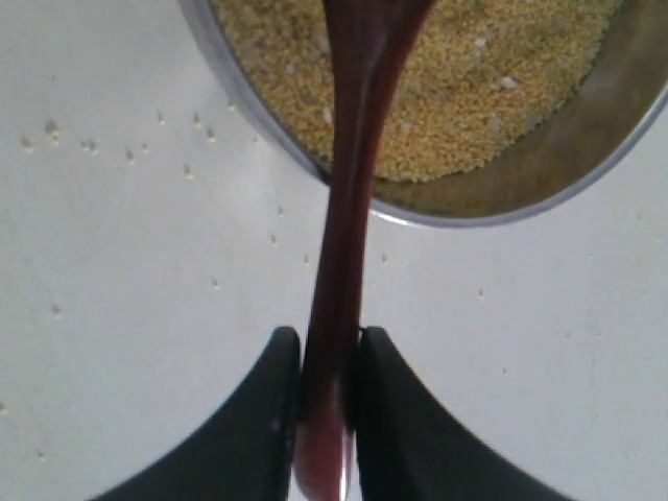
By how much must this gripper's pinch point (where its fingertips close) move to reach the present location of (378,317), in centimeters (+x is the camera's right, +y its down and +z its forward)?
(1.9, 0.3, 8.1)

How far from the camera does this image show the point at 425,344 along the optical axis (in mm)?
216

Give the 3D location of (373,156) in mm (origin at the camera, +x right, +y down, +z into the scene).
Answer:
(8, -15, 103)

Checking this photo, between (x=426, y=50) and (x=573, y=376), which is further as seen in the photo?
(x=573, y=376)

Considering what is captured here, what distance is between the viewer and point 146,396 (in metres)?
0.170

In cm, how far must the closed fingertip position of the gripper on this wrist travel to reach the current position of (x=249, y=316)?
6.4

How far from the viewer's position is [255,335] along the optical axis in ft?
0.594

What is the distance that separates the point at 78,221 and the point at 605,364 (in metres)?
0.259

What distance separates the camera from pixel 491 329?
0.229 meters

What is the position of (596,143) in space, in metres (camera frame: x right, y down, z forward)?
(0.070, -0.023, 0.137)

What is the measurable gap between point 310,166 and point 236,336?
0.315 ft

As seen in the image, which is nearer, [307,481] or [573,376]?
[307,481]

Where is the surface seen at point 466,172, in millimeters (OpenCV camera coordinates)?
(38, -16, 144)

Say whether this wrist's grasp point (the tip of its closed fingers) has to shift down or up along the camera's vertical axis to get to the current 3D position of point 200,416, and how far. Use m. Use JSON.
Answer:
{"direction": "down", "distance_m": 0.034}

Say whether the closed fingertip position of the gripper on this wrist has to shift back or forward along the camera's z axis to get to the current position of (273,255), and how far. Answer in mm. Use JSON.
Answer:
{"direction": "forward", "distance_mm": 55}

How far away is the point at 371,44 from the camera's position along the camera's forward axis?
0.325 feet

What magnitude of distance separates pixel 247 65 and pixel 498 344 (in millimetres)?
180

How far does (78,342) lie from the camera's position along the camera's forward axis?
15.6 cm

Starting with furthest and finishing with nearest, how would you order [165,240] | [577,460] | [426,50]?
1. [577,460]
2. [165,240]
3. [426,50]

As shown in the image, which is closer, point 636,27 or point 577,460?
point 636,27

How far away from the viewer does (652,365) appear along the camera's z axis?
290 mm

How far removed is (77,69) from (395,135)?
85 mm

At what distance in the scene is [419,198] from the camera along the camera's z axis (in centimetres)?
12.4

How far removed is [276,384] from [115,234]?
86mm

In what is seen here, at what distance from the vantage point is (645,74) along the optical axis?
0.139 m

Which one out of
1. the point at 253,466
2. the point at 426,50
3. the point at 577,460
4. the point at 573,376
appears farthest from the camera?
the point at 577,460
